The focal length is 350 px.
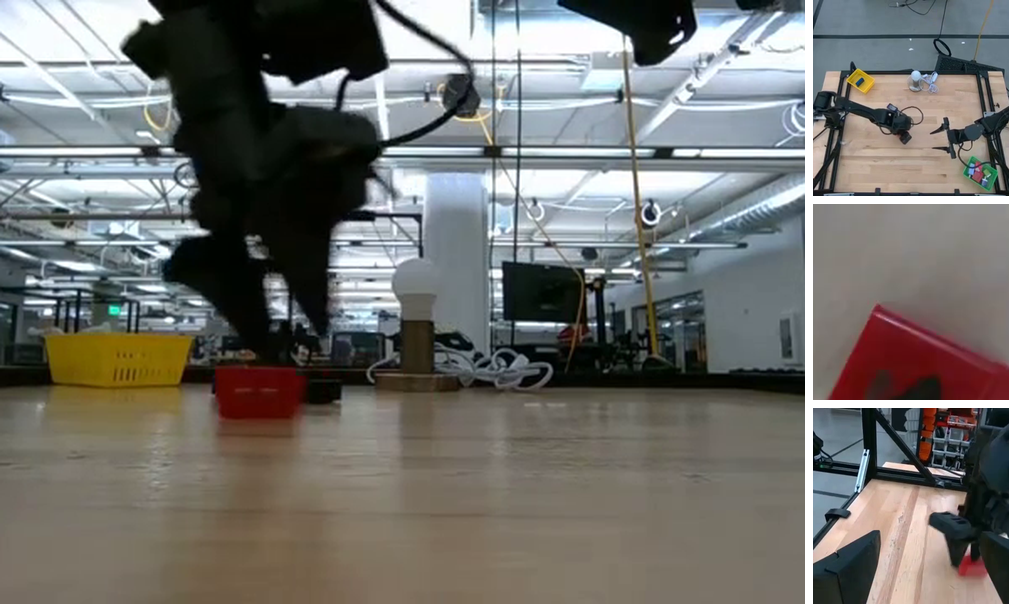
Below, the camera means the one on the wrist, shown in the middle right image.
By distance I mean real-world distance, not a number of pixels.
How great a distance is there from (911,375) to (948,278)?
1.58 inches

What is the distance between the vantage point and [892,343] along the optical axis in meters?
0.120

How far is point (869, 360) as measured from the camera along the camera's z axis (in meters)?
0.121

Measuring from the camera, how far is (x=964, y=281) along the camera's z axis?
136 mm

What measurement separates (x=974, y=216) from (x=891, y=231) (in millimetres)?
32

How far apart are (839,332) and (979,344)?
0.052 meters

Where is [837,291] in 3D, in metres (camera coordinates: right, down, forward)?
(-0.025, -0.004, 0.135)

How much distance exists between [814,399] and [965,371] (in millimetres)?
57

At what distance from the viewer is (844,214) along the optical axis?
0.134 m

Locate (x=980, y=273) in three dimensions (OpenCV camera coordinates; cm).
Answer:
(2.7, -1.1, 13.6)

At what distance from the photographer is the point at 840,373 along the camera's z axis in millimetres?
136

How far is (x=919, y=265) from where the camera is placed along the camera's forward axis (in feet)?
0.444

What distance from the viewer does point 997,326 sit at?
0.450ft

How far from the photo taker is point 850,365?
12.6cm

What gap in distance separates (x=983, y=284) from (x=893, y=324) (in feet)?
0.131

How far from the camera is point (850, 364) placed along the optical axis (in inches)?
5.01

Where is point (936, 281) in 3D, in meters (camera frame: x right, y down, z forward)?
(0.010, -0.008, 0.136)
